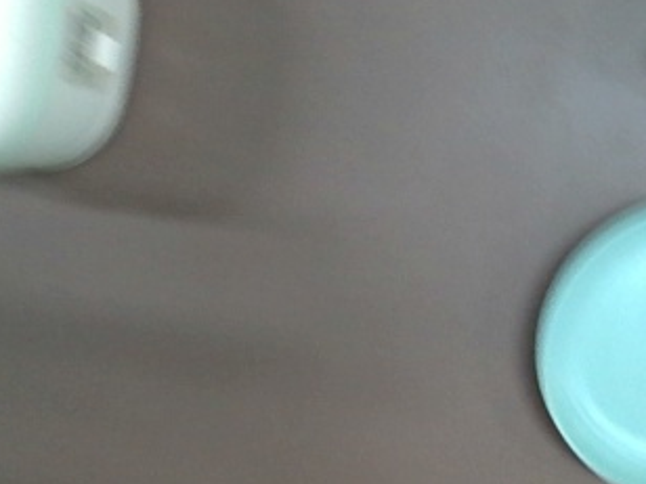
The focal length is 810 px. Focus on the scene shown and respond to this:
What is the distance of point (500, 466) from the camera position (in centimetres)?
53.7

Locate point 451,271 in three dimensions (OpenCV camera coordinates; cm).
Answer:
(8.5, 2.0, 52.8)

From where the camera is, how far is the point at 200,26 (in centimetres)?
53.4

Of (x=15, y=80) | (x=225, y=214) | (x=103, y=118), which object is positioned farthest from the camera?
(x=225, y=214)

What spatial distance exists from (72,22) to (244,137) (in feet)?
0.46

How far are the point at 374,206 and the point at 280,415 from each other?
15.8cm

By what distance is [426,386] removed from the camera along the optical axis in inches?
21.18

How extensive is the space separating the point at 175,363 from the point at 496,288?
224 mm

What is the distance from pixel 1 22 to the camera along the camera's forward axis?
15.12 inches

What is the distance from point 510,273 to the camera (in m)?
0.52

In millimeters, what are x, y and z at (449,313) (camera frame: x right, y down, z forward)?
(84, 48, 531)

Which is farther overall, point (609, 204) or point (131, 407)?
point (131, 407)

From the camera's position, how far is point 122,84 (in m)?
0.52

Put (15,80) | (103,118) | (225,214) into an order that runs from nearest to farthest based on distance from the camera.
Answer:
(15,80), (103,118), (225,214)

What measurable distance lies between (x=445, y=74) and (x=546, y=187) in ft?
0.32

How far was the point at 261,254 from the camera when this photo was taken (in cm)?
54.4

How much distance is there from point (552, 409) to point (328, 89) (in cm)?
25.3

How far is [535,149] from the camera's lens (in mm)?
515

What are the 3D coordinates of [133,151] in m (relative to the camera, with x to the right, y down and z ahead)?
(-0.125, -0.059, 0.547)

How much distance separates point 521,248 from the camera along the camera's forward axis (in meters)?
0.52

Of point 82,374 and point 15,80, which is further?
point 82,374

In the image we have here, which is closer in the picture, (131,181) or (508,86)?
(508,86)

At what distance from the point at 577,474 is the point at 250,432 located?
22.6 centimetres
